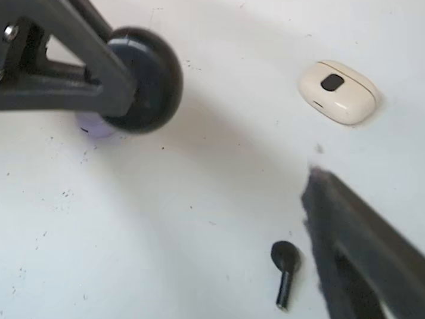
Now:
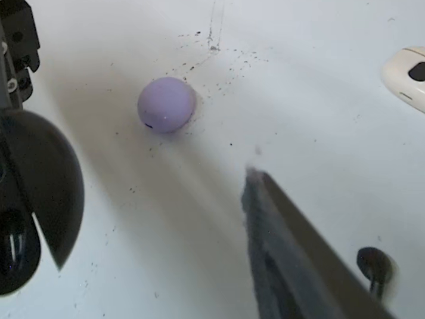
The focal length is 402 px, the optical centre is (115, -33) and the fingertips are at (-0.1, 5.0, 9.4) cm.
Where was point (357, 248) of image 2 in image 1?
[272, 241]
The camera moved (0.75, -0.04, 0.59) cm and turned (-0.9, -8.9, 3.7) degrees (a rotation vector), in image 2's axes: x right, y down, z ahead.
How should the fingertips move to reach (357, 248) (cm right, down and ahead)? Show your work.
Match in image 1: (272, 241)
Lens distortion: small
Without the rotation = (272, 241) rotated by (0.9, 8.9, -3.7) degrees = (366, 240)
Parallax in x = 366 - 357 = 9 px, too small to triangulate
Estimated depth ~ 23.4 cm
Right of the camera ~ 14.0 cm
Down from the camera ~ 15.4 cm
Offset = (right, down, depth) - fingertips = (14.0, 15.4, 23.4) - (-0.1, 5.0, 9.4) = (14.1, 10.4, 14.0) cm
Is that point where the fingertips would close? no
